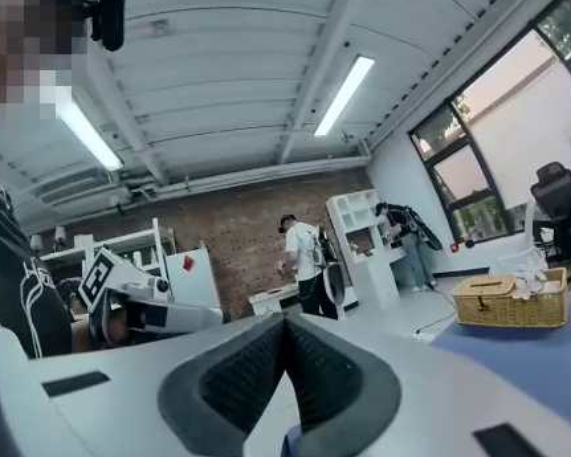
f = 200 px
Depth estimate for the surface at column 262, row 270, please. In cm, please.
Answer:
It's roughly 304.7 centimeters from the lens.
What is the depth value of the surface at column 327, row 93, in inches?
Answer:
Close to 85.8 inches.
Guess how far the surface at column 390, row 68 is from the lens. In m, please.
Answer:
Somewhere near 1.881 meters.
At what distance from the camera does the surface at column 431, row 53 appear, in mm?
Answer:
It's 1645 millimeters away.
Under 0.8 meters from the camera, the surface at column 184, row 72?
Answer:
No
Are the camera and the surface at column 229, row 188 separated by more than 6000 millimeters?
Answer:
No
